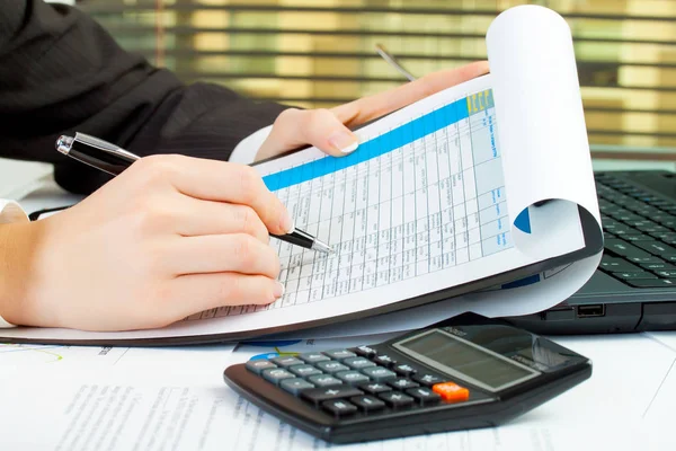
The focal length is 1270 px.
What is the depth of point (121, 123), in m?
0.810
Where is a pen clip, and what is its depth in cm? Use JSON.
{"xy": [104, 146], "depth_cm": 59.8}
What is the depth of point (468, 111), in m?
0.592
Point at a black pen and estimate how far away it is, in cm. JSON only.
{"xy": [124, 160], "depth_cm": 60.0}
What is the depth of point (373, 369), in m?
0.483
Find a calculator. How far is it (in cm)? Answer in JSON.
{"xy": [412, 381], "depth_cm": 47.4}
